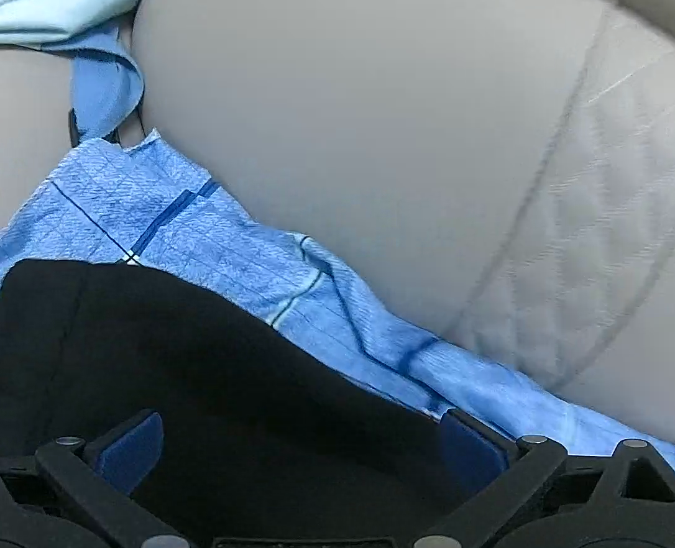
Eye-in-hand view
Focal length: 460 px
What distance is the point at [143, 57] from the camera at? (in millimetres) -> 292mm
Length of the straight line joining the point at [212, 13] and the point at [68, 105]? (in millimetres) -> 116mm
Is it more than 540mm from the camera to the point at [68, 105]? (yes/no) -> no
